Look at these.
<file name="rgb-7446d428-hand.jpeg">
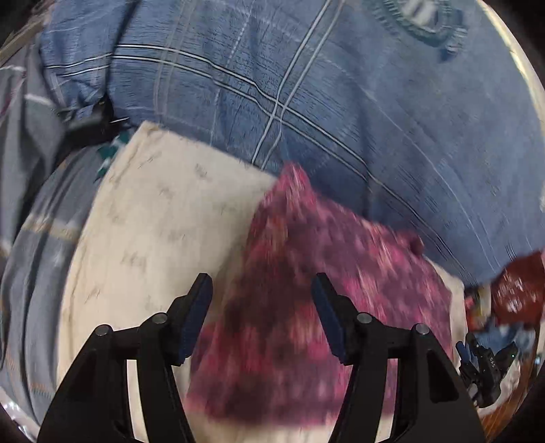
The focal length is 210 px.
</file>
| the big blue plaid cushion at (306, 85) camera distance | 14.6 centimeters |
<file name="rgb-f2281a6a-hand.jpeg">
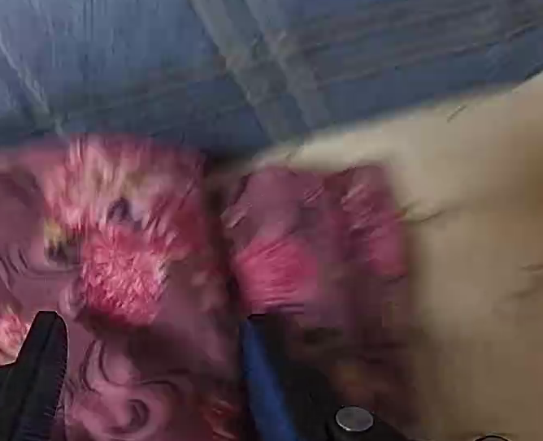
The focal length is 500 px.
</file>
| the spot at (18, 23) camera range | 15.3 centimeters |
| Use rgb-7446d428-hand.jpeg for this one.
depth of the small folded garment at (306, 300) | 17.5 centimeters |
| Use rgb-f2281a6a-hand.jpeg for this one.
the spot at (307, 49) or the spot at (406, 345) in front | The spot at (406, 345) |
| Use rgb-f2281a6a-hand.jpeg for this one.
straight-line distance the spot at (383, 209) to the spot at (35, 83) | 13.5 centimeters |
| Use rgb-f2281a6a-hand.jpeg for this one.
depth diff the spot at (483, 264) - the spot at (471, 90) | -2.8 centimeters |
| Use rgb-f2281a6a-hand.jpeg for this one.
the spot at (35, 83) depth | 17.0 centimeters |
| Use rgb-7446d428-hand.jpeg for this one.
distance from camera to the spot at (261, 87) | 15.3 centimeters |
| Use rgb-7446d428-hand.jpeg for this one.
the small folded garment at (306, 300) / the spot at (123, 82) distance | 29.1 centimeters |
